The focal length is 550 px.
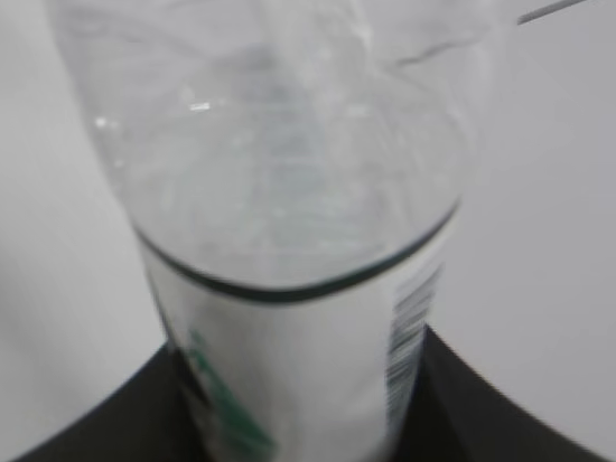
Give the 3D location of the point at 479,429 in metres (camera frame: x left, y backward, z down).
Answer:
(-0.022, -0.072, 0.026)

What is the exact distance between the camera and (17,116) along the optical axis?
0.701 feet

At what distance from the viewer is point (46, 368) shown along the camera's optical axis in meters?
0.19

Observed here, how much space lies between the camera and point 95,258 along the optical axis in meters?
0.23

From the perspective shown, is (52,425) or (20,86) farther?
(20,86)

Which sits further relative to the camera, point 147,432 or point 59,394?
point 59,394

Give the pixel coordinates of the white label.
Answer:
[290, 385]

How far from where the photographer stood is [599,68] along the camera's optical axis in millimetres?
325

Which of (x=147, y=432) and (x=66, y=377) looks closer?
(x=147, y=432)

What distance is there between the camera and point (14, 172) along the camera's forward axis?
20.2 cm

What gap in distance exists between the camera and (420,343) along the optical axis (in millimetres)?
97

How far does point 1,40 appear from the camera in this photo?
219 millimetres

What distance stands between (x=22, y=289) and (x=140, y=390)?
0.13 metres

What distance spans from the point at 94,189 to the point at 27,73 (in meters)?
0.05

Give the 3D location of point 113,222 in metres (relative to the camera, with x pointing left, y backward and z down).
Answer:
(0.087, -0.246, -0.004)

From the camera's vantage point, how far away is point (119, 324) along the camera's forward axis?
0.23 m

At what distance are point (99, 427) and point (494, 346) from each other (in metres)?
0.30

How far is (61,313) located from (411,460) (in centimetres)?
15.3
